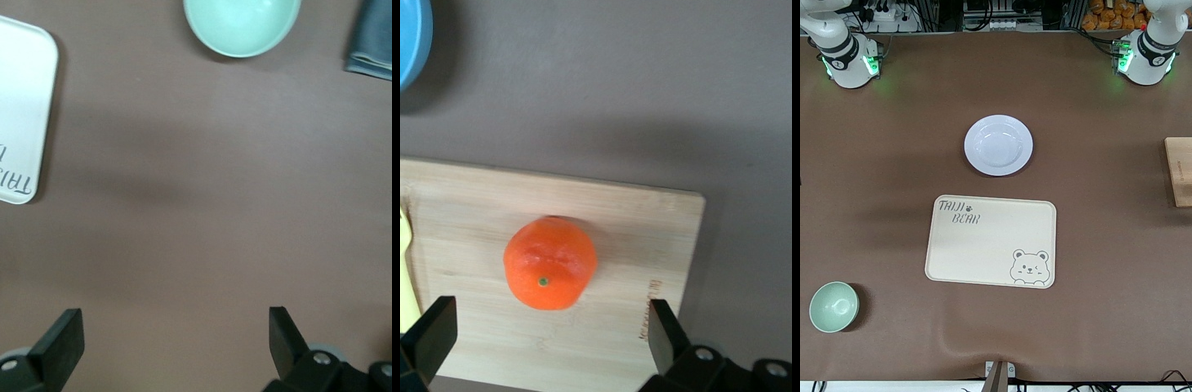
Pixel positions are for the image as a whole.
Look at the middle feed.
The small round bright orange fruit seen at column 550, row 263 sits 81 mm from the gripper's fingertips.
